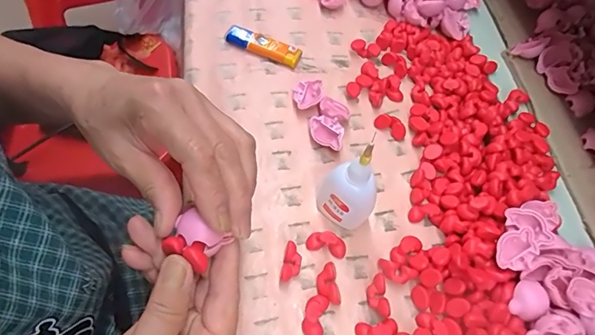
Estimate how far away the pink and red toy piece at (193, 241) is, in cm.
26.2
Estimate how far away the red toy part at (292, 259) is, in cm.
34.2
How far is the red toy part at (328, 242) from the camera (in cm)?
35.2
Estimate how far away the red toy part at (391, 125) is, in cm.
41.7
